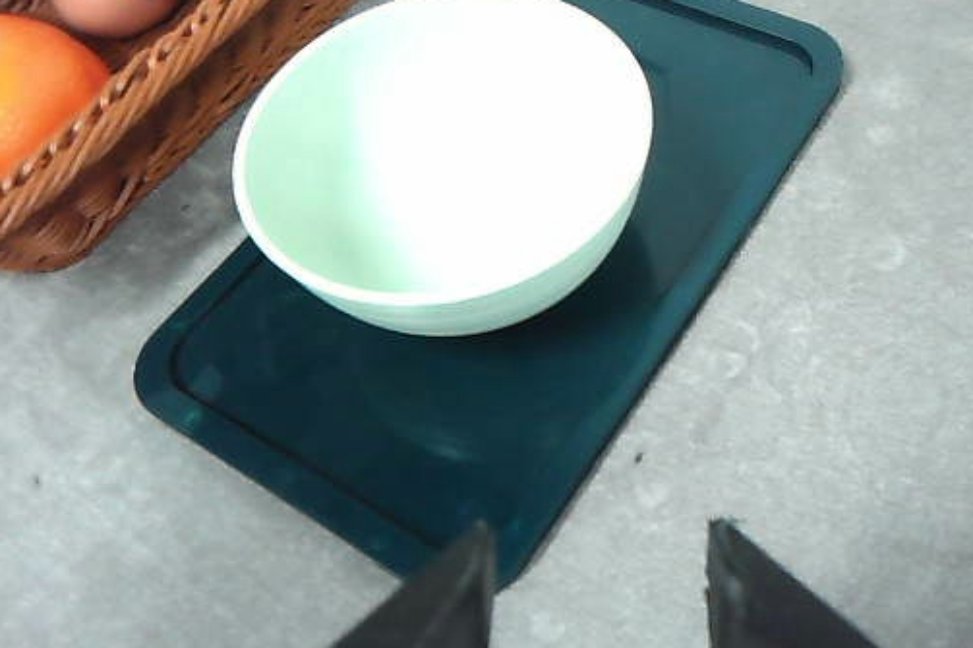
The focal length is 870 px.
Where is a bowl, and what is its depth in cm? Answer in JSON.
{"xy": [440, 161], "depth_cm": 33.0}
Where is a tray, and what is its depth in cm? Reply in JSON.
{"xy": [401, 440], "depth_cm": 29.1}
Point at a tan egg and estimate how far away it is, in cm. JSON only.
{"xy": [101, 4], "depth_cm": 37.0}
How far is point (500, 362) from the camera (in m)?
0.30
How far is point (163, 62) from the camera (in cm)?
30.5
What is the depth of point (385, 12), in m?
0.31
